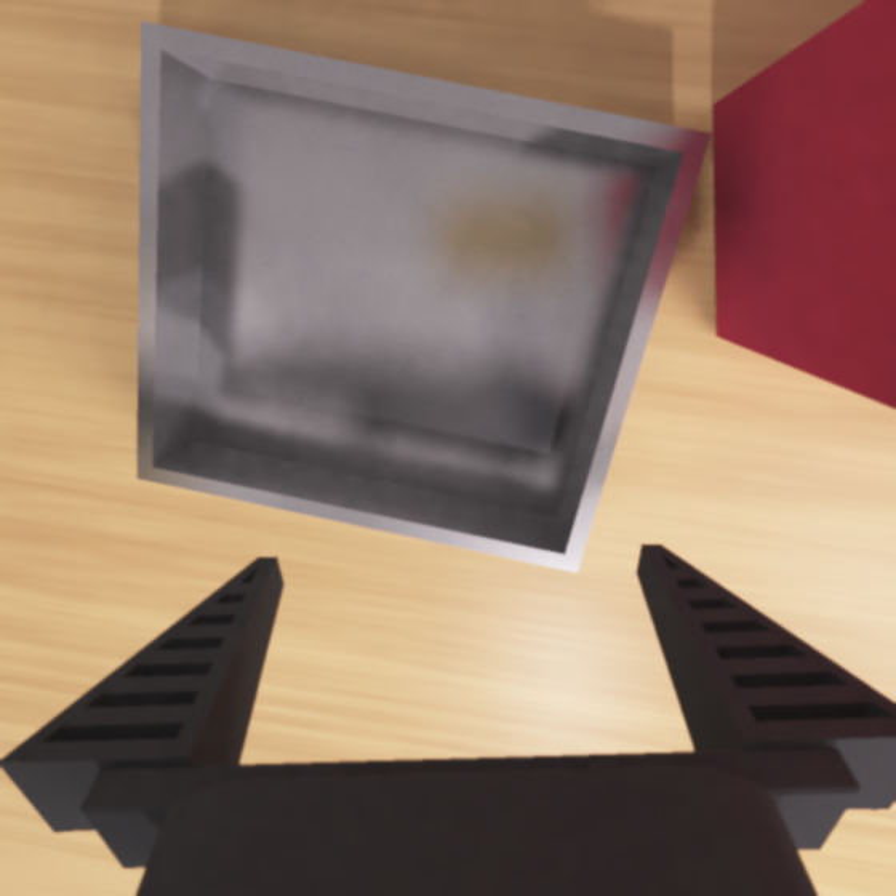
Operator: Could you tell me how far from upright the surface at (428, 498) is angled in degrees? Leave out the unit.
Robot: 1
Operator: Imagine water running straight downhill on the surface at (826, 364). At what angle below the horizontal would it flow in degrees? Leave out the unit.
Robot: 90
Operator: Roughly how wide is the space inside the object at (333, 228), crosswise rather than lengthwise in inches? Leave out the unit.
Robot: 3.7
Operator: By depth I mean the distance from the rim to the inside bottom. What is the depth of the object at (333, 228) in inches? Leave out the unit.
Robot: 0.9
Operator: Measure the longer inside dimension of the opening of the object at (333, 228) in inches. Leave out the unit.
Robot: 4.3
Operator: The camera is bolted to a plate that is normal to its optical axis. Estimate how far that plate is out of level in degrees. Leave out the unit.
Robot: 20
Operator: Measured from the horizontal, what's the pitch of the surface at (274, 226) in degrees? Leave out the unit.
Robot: 0
